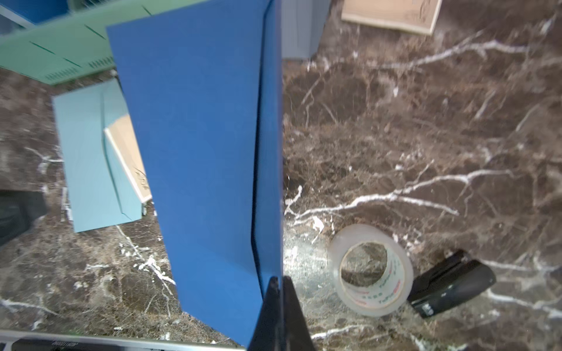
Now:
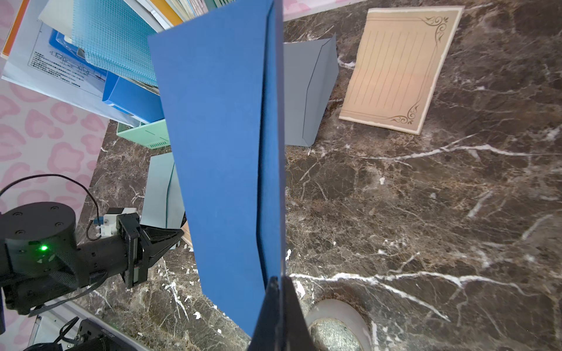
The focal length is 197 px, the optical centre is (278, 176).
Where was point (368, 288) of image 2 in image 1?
[388, 205]
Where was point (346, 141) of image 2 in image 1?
[352, 48]
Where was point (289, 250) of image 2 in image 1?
[299, 187]
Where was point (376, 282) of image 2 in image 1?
[395, 197]
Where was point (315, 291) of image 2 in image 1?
[335, 221]
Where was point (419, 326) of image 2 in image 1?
[434, 226]
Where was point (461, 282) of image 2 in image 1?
[468, 179]
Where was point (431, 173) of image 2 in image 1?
[443, 78]
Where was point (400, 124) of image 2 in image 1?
[413, 22]
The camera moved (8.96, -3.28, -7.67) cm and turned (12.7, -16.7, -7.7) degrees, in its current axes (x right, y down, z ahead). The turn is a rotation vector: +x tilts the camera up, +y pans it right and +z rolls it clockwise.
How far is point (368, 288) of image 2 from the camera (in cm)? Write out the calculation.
Match in image 1: (388, 205)
Lens distortion: small, but non-square pixels can throw off triangulation
Depth by eye ~ 28.7 cm
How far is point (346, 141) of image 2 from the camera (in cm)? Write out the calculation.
Match in image 1: (352, 48)
Lens distortion: small, but non-square pixels can throw off triangulation
Depth by eye ~ 34.6 cm
